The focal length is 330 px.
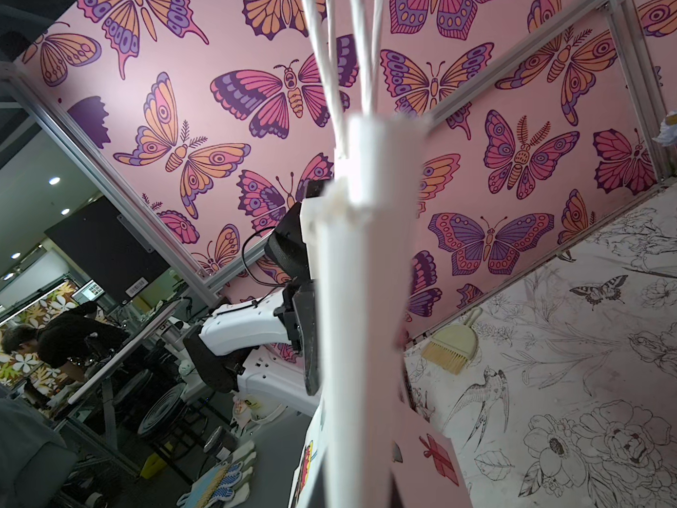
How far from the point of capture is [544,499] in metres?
0.421

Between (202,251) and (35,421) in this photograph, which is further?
(35,421)

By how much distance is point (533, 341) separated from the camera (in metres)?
0.589

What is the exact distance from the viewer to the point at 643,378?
0.440 metres

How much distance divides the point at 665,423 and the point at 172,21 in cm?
97.1

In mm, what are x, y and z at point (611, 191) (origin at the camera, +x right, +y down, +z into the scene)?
(636, -136, 729)

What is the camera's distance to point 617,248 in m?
0.615

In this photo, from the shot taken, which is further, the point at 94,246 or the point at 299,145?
the point at 94,246

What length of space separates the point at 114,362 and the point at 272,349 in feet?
1.566

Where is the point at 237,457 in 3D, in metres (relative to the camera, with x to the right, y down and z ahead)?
(-0.256, 0.485, 0.871)

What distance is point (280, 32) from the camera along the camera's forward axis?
0.632 m

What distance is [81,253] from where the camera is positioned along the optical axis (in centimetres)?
79.9

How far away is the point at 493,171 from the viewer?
2.344 feet

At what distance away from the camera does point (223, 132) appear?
697 millimetres

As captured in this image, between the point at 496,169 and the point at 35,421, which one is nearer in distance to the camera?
the point at 496,169

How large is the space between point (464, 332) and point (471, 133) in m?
0.403

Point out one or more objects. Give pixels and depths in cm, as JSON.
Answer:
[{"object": "small brush", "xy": [449, 341], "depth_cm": 72.2}]

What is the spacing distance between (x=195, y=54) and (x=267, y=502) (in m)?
0.865
